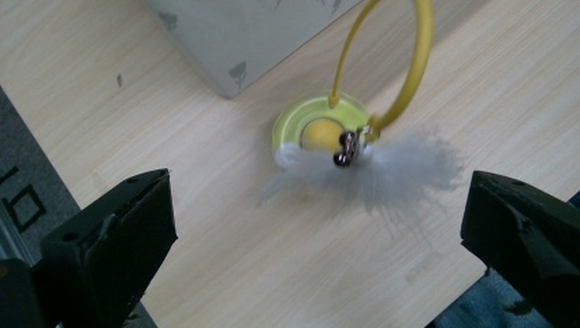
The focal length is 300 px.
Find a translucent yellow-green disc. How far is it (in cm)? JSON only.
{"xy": [311, 110], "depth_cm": 25.8}
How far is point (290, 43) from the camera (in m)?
0.28
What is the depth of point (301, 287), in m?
0.27
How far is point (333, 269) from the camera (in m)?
0.27
